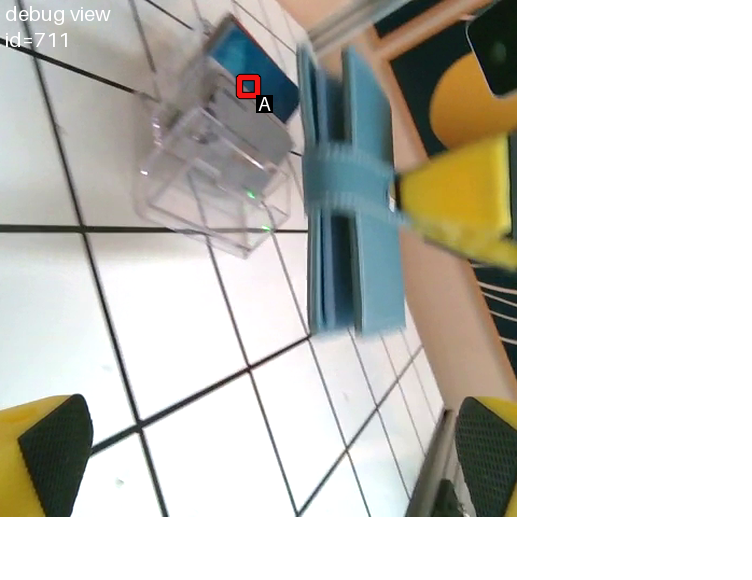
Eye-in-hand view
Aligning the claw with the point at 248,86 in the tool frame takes 16 millimetres left and 50 millimetres up.
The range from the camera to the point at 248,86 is 285 millimetres.
